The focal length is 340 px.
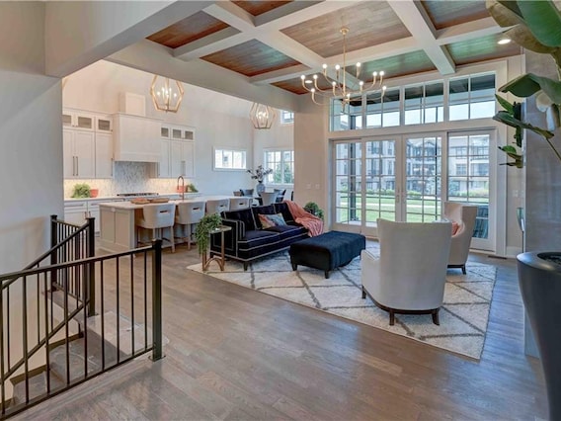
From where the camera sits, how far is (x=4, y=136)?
3.44 metres

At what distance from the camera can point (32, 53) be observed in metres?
3.60

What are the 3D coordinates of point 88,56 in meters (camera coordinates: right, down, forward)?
(-1.79, -1.44, 3.24)

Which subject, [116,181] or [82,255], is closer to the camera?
[82,255]

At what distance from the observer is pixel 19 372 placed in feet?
12.0

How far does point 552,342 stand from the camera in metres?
1.62

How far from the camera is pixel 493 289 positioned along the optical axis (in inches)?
162

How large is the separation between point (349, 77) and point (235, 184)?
20.5 ft

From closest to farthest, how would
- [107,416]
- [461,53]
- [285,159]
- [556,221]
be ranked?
[107,416], [556,221], [461,53], [285,159]

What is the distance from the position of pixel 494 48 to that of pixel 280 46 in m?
3.44

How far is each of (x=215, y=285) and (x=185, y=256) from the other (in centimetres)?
185

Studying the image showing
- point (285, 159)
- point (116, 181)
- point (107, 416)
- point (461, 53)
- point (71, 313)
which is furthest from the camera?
point (285, 159)

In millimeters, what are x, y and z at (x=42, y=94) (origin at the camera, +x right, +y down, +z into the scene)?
(-2536, -1242, 3718)

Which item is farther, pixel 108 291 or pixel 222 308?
pixel 108 291

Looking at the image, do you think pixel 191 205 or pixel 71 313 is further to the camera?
pixel 191 205

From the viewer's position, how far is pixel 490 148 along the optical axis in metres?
5.80

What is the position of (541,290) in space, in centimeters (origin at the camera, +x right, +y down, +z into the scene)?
(128, 39, 160)

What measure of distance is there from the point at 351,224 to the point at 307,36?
427cm

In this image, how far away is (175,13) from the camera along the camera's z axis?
95.0 inches

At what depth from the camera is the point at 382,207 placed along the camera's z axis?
7.14 metres

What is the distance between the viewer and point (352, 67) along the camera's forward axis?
20.8ft

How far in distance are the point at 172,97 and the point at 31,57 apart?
3.08 m

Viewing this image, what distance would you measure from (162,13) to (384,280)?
9.38 ft
